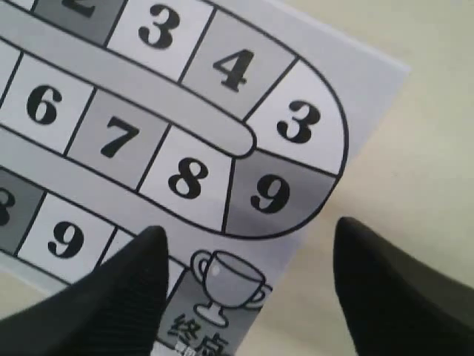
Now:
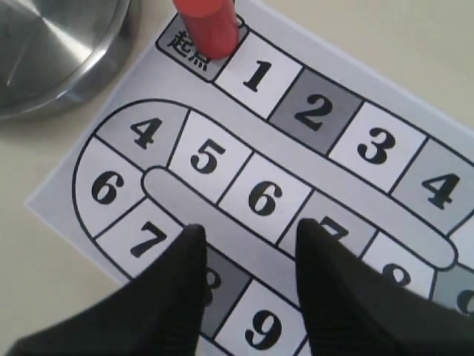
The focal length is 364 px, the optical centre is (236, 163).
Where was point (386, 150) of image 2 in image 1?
[170, 31]
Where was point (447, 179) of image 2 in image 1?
[240, 57]
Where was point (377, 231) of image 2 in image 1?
[169, 125]
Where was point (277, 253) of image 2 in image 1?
[68, 164]
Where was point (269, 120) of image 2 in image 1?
[33, 11]
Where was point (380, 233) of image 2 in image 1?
[173, 128]
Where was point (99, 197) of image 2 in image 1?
out of view
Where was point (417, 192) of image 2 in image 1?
[209, 76]
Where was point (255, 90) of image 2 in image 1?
out of view
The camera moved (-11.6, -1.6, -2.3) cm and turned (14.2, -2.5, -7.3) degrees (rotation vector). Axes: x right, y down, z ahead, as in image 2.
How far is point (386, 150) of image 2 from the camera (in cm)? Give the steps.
In image 1: (170, 31)
Lens distortion: small
Without the rotation = (170, 31) rotated by (-14.2, 2.5, 7.3) degrees = (200, 121)
Disparity in x = 200 - 386 = -186 px
Pixels from centre = 200 - 236 = -36 px
Depth = (focal length · move right - pixels from centre · move ahead) / disparity = (364 · (-11.6) - (-36) · (-2.3)) / (-186) = (-4222.4 - 82.8) / (-186) = -4305.2 / (-186) = 23.1 cm
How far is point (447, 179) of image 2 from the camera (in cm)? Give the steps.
In image 1: (240, 57)
Lens distortion: small
Without the rotation = (240, 57) rotated by (-14.2, 2.5, 7.3) degrees = (263, 152)
Disparity in x = 263 - 447 = -184 px
Pixels from centre = 263 - 236 = 27 px
Depth = (focal length · move right - pixels from centre · move ahead) / disparity = (364 · (-11.6) - 27 · (-2.3)) / (-184) = (-4222.4 - (-62.1)) / (-184) = -4160.3 / (-184) = 22.6 cm
